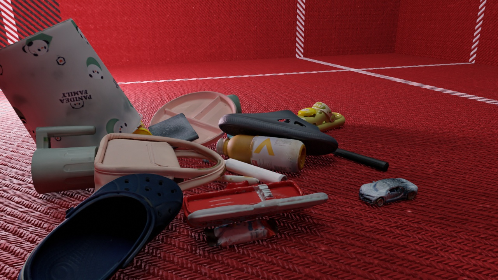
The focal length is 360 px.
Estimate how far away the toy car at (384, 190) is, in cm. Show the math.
Opposite edges: (360, 197), (416, 185)
Real size parallel to the image plane ≈ 10.0 cm
Size in the image = √((416 - 360)² + (197 - 185)²) = 57 px
Distance = focal length · real size / size in the image = 360 · 10.0 / 57 = 63.2 cm
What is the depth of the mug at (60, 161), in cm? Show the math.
Opposite edges: (64, 126), (64, 190)
Real size parallel to the image plane ≈ 12.1 cm
Size in the image = 190 - 126 = 64 px
Distance = focal length · real size / size in the image = 360 · 12.1 / 64 = 68.1 cm
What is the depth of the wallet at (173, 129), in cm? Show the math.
Opposite edges: (148, 128), (193, 128)
Real size parallel to the image plane ≈ 11.1 cm
Size in the image = 193 - 148 = 45 px
Distance = focal length · real size / size in the image = 360 · 11.1 / 45 = 88.8 cm
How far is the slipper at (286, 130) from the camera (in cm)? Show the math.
Opposite edges: (221, 117), (337, 147)
Real size parallel to the image plane ≈ 26.7 cm
Size in the image = √((337 - 221)² + (147 - 117)²) = 120 px
Distance = focal length · real size / size in the image = 360 · 26.7 / 120 = 80.1 cm
